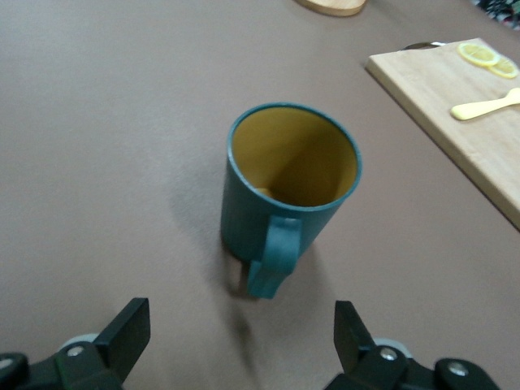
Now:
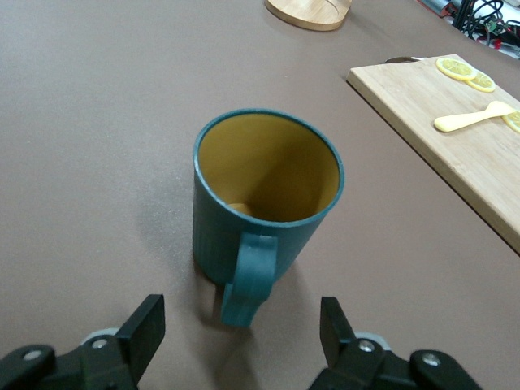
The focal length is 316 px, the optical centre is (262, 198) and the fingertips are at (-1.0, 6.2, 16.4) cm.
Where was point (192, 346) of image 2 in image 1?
[222, 314]
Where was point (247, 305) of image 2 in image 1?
[273, 279]
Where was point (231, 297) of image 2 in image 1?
[259, 272]
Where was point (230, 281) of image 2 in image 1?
[257, 258]
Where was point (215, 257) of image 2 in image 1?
[244, 237]
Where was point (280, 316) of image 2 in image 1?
[300, 290]
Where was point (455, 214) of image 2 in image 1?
[468, 202]
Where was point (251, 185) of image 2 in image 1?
[276, 172]
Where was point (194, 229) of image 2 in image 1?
[224, 211]
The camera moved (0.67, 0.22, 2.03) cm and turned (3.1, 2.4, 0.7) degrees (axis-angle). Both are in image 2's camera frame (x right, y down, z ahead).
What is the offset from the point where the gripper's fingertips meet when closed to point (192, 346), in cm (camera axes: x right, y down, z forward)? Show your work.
Same point in image 1: (222, 314)
Lens distortion: small
With the camera's turn undone = (222, 314) rotated by (-3.1, -2.4, -0.7) degrees = (209, 335)
Parallax in x = 209 − 192 = 17 px
Pixels from centre = 209 − 262 = -53 px
Depth = (focal length × move right − pixels from centre × move ahead) / parallax = (316 × 0.67 − (-53) × 2.03) / 17 = (211.72 − (-107.59)) / 17 = 319.31 / 17 = 18.8 cm
Right of the camera = (x − centre x) × depth / focal length = (192 − 262) × 18.8 / 316 = -4.2 cm
Down from the camera = (y − centre y) × depth / focal length = (346 − 198) × 18.8 / 316 = 8.8 cm
From the fingertips = (right, down, depth) − fingertips = (-4.2, 8.8, 18.8) − (-1.0, 6.2, 16.4) = (-3.2, 2.6, 2.4) cm
Between the fingers? no
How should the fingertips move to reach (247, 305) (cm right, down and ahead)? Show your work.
Same point in image 1: (273, 279)
Lens distortion: small
With the camera's turn undone = (273, 279) rotated by (-3.1, -2.4, -0.7) degrees = (261, 297)
Parallax in x = 261 − 247 = 14 px
Pixels from centre = 261 − 262 = -1 px
Depth = (focal length × move right − pixels from centre × move ahead) / parallax = (316 × 0.67 − (-1) × 2.03) / 14 = (211.72 − (-2.03)) / 14 = 213.75 / 14 = 15.3 cm
Right of the camera = (x − centre x) × depth / focal length = (247 − 262) × 15.3 / 316 = -0.7 cm
Down from the camera = (y − centre y) × depth / focal length = (305 − 198) × 15.3 / 316 = 5.2 cm
From the fingertips = (right, down, depth) − fingertips = (-0.7, 5.2, 15.3) − (-1.0, 6.2, 16.4) = (0.3, -1.0, -1.1) cm
Between the fingers? maybe
